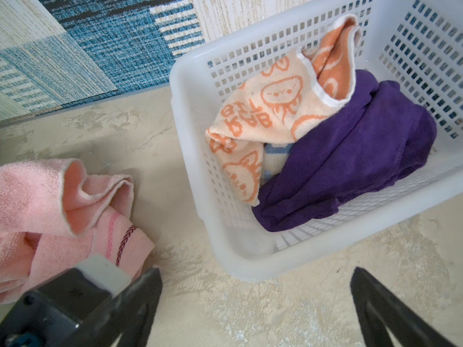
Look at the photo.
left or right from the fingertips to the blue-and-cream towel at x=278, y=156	right
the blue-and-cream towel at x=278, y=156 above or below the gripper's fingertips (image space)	above
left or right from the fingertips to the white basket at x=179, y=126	left
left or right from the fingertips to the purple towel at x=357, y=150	right
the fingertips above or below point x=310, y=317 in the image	above
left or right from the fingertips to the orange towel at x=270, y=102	right
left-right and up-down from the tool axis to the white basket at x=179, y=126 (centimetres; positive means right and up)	-8.1, 3.3
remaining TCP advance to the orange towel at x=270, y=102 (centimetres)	16.0
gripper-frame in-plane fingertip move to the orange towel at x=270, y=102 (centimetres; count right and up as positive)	1.8, 5.5
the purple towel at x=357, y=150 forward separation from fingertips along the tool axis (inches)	5.0
